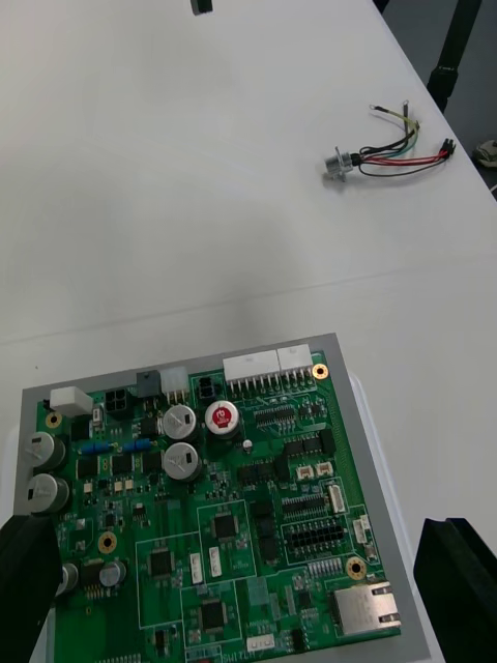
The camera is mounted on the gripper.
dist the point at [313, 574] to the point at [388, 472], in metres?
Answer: ~0.166m
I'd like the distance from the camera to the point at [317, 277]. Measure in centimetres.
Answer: ~43.4cm
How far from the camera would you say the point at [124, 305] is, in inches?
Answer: ~17.1in
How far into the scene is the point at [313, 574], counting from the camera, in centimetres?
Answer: ~19.3cm
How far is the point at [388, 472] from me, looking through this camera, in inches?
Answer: ~13.2in
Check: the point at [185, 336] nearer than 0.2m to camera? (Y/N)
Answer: N
